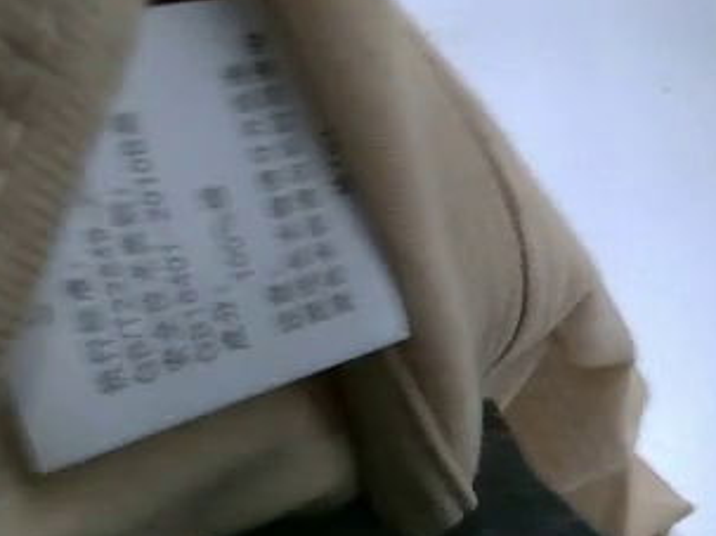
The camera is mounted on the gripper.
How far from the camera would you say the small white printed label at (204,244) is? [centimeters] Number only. 8.3
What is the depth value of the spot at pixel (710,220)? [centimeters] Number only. 39.7
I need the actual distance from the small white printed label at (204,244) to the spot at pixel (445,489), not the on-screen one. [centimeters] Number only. 3.4
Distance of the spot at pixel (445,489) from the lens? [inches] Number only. 3.6
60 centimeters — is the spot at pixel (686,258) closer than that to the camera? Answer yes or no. Yes.
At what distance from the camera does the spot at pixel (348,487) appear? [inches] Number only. 3.7
